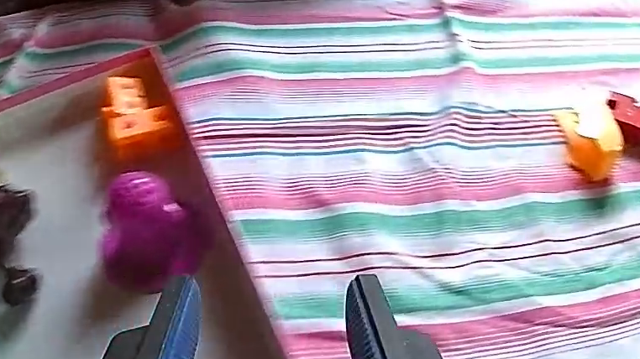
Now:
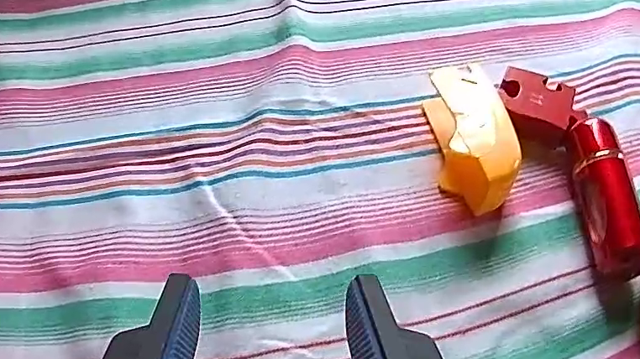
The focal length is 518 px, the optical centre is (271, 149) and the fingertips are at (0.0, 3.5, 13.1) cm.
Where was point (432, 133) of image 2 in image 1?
[561, 131]
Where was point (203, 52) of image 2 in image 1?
[400, 66]
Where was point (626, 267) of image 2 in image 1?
out of view
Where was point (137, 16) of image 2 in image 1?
[343, 37]
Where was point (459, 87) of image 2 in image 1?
[581, 99]
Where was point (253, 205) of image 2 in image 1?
[453, 163]
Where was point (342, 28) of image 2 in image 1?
[495, 59]
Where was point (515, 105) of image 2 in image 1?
[616, 115]
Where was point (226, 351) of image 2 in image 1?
[443, 249]
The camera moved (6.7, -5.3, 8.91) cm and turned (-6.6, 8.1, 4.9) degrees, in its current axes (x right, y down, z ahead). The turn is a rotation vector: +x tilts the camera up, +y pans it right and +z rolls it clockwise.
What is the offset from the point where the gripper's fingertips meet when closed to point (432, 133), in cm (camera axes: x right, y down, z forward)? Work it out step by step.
Match in image 1: (561, 131)
Lens distortion: too large to triangulate
Depth ≈ 21.9 cm
Right of the camera ≈ 7.0 cm
Down from the camera ≈ -0.7 cm
From the fingertips = (right, down, depth) − fingertips = (7.0, -0.7, 21.9) − (0.0, 3.5, 13.1) = (7.0, -4.2, 8.8) cm
Would closing now pinch that exact spot? no
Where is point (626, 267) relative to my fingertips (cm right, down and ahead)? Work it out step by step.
Match in image 1: out of view, so can't triangulate
Depth ≈ 15.8 cm
Right of the camera ≈ 13.4 cm
Down from the camera ≈ 4.5 cm
From the fingertips = (right, down, depth) − fingertips = (13.4, 4.5, 15.8) − (0.0, 3.5, 13.1) = (13.4, 1.0, 2.7) cm
Would closing now pinch that exact spot? no
